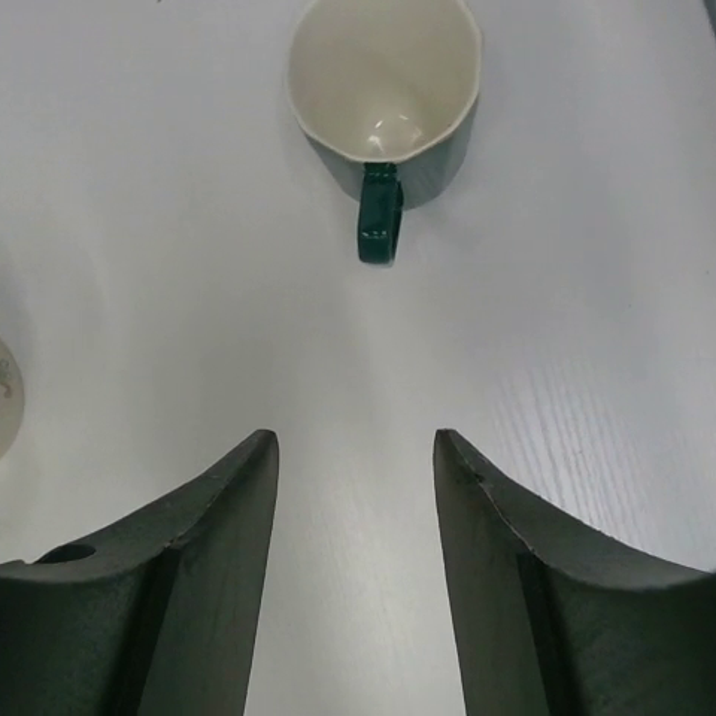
Give the distance from the end effector fingertips to the dark mug seen at (384, 70).
=> 0.197m
